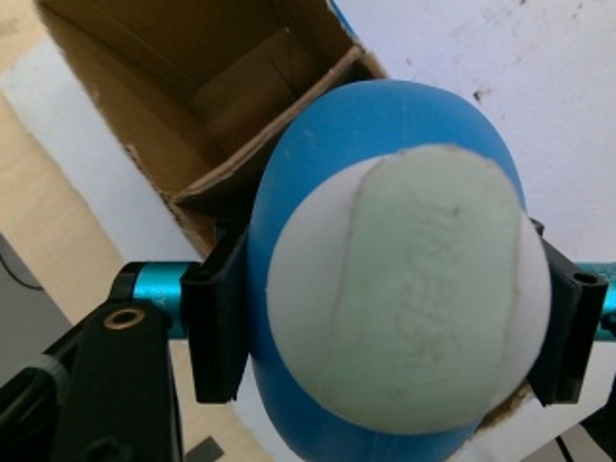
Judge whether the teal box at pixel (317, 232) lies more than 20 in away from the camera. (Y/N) I can't spot any teal box.
